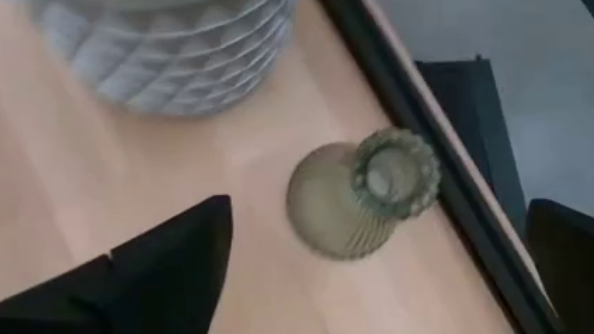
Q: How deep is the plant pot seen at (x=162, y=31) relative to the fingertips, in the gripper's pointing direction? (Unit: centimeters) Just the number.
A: 6.6
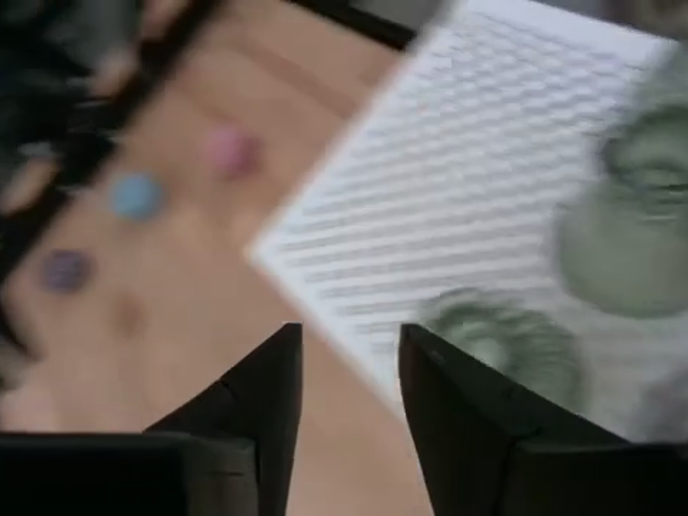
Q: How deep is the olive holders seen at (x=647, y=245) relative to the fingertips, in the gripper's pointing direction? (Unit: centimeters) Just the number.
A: 10.9
